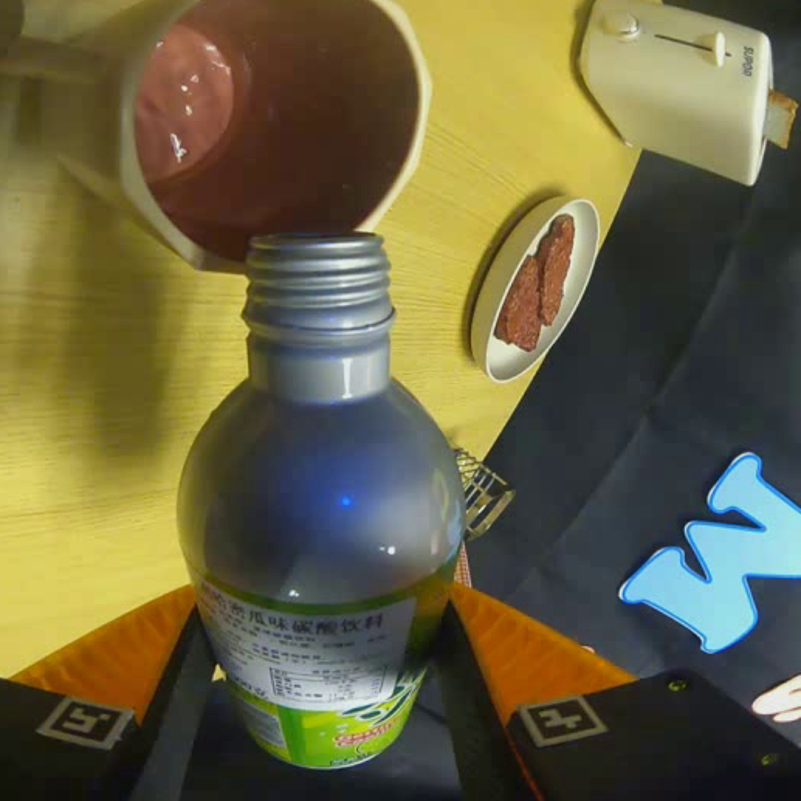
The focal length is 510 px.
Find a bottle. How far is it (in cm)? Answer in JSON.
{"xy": [321, 487], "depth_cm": 8.7}
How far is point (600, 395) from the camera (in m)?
0.67
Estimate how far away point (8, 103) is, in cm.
14.6
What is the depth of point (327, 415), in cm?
9.2
